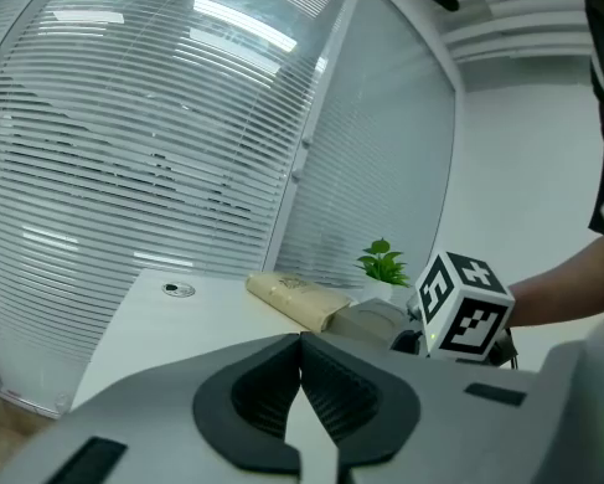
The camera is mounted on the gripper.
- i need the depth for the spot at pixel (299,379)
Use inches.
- 3.9 in
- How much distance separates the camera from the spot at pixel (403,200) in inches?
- 33.5 in
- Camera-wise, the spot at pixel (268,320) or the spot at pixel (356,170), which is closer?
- The spot at pixel (268,320)
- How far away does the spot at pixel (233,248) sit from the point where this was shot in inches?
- 19.2 in
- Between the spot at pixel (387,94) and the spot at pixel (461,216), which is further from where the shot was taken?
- The spot at pixel (461,216)
